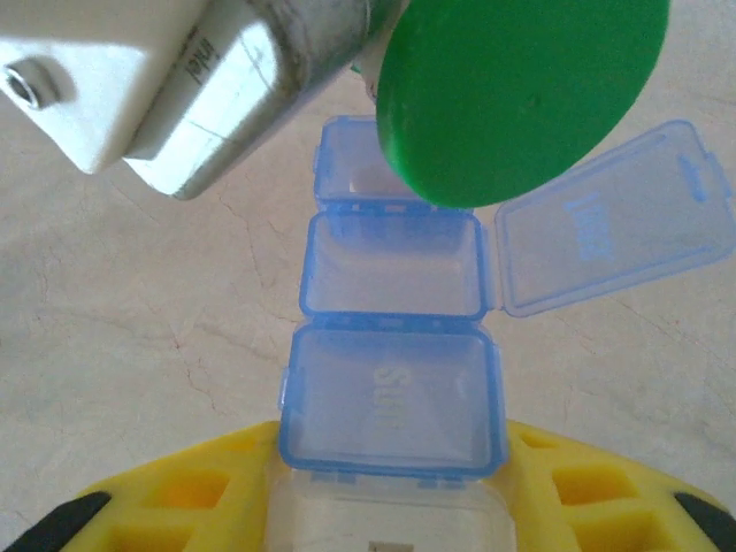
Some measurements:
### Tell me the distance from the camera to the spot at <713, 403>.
~9.0 in

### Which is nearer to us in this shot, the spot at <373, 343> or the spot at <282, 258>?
the spot at <373, 343>

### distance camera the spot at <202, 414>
~10.6 in

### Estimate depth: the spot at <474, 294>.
~3.5 in

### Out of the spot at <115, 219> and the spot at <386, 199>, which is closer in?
the spot at <386, 199>

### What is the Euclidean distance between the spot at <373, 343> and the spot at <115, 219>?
~13.6 in

